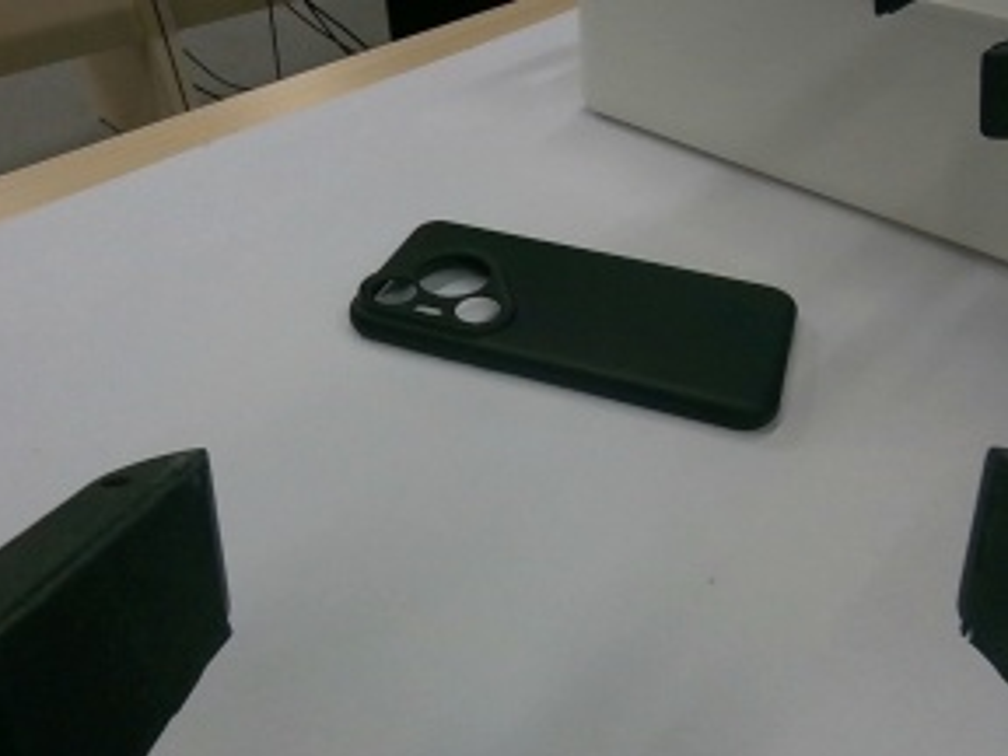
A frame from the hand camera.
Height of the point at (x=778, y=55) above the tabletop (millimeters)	65
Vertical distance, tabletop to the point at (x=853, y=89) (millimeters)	60
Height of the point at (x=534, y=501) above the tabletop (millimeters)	0
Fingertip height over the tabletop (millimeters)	102
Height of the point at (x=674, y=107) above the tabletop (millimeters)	25
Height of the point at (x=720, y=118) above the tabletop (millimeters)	27
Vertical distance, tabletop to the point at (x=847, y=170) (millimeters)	24
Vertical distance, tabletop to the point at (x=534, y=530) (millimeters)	0
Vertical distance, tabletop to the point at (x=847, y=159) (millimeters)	29
